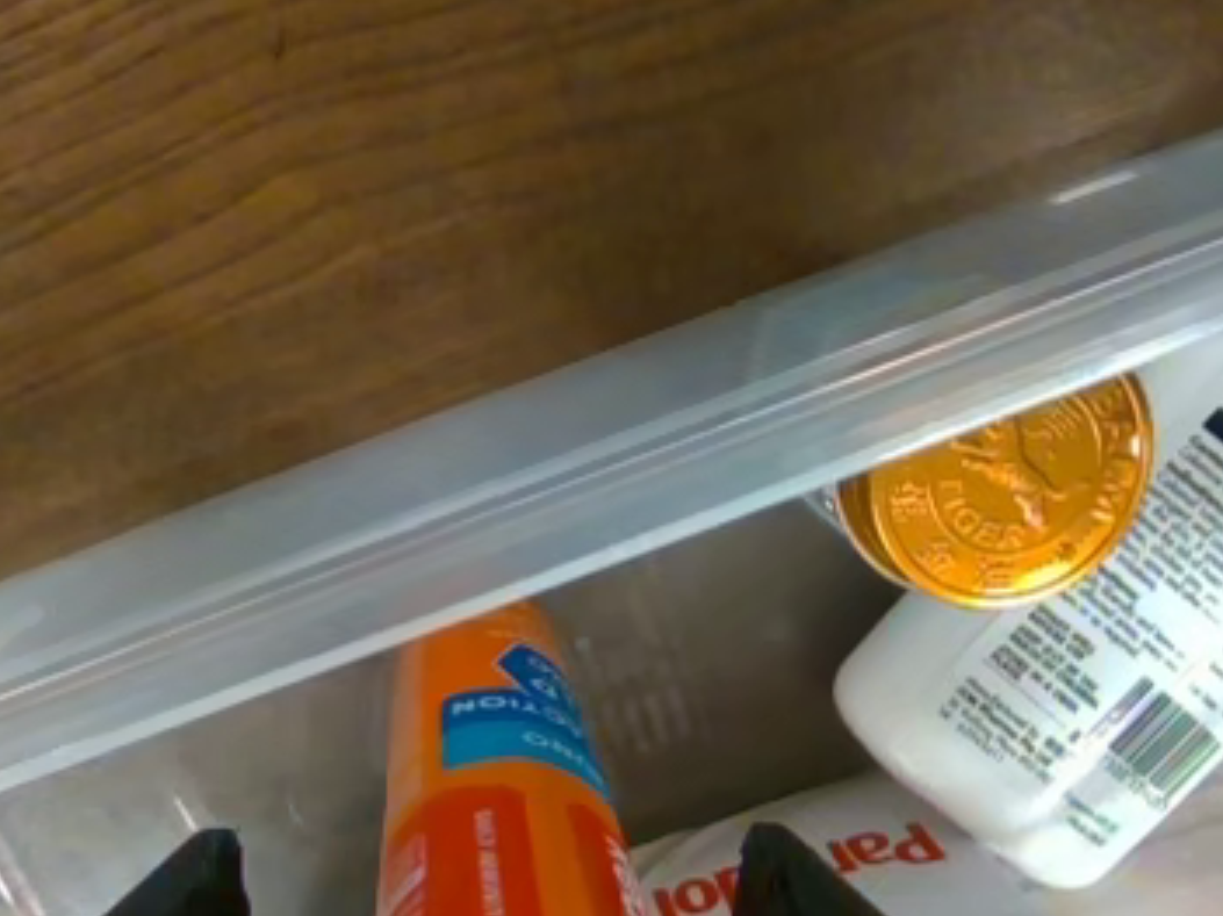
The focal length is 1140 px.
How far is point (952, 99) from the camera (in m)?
0.19
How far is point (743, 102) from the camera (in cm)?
18.3
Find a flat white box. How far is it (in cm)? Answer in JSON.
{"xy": [942, 893], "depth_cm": 17.3}
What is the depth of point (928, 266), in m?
0.19
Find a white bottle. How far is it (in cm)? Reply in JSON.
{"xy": [1162, 642], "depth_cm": 17.5}
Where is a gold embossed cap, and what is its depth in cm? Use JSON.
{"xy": [994, 503], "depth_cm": 14.8}
